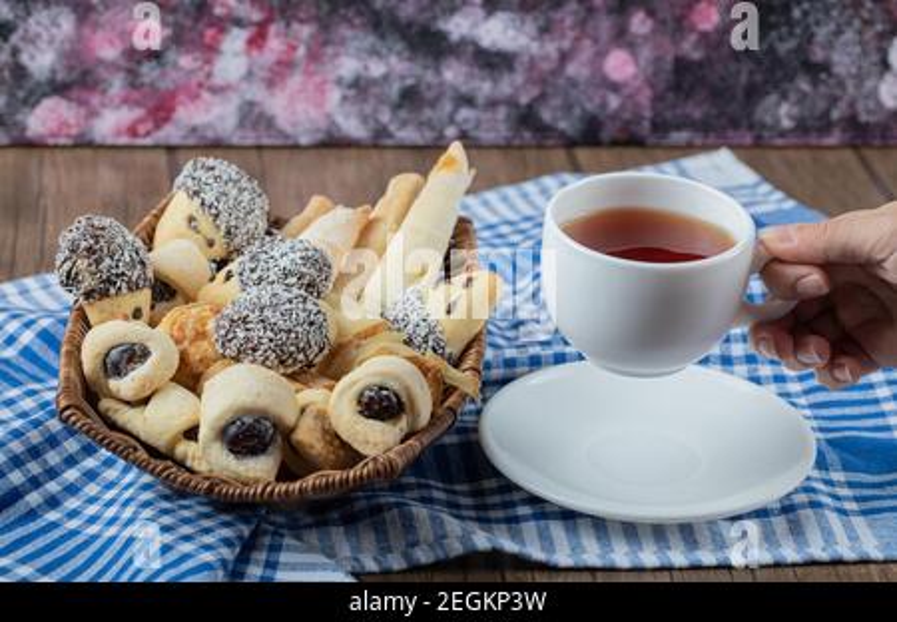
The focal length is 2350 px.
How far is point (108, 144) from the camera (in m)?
1.526
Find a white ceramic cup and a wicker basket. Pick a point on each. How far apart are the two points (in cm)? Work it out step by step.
White ceramic cup: at (648, 292), depth ~ 104.1 cm
Wicker basket: at (232, 489), depth ~ 100.9 cm
Difference across the image ~ 20.0 cm
Depth difference = 104.1 - 100.9 = 3.2 cm
Distance = sqrt(difference across the image**2 + depth difference**2) = sqrt(20.0**2 + 3.2**2) = 20.3 cm
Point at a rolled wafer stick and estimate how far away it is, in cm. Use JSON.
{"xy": [421, 234], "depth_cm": 117.5}
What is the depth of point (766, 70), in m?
1.554
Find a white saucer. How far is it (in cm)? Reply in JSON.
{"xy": [648, 443], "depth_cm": 112.2}
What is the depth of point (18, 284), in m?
1.303
